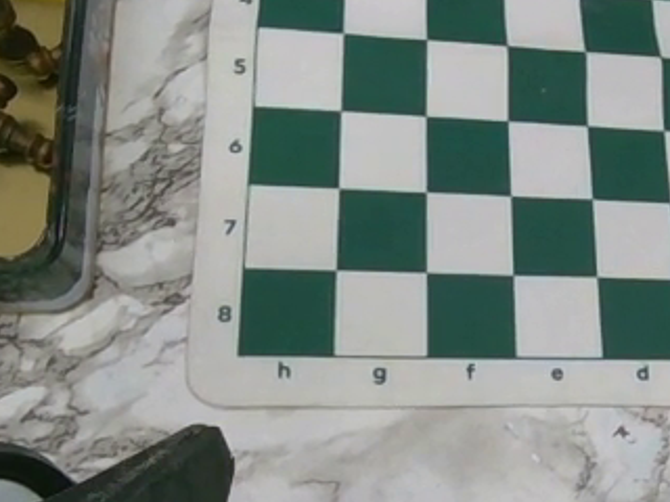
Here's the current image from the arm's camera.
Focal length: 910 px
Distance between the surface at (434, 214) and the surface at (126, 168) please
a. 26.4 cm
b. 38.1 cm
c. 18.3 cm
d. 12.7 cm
d.
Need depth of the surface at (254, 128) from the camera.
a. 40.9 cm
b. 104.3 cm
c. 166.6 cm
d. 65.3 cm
a.
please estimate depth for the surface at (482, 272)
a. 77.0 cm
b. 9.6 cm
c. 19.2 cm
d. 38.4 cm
d.
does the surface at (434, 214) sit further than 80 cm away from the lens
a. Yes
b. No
b.
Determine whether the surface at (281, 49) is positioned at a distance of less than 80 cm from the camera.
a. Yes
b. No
a.
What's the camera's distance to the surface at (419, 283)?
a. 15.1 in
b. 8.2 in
a.
